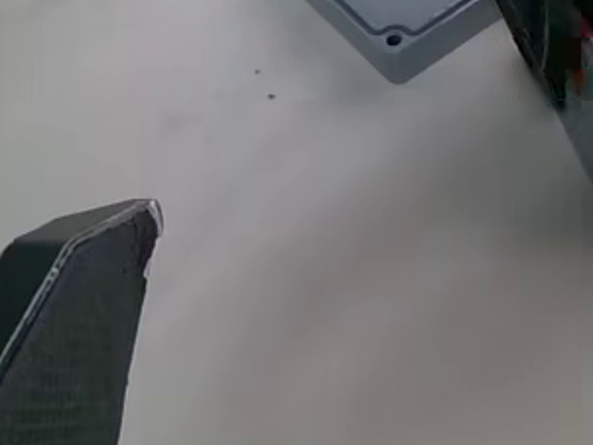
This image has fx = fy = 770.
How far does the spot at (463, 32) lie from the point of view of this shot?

0.227 metres

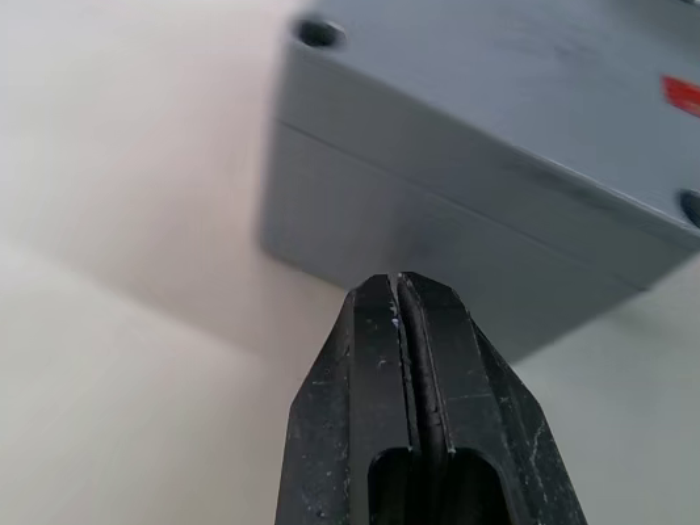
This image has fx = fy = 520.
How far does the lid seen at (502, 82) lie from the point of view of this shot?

0.082 metres

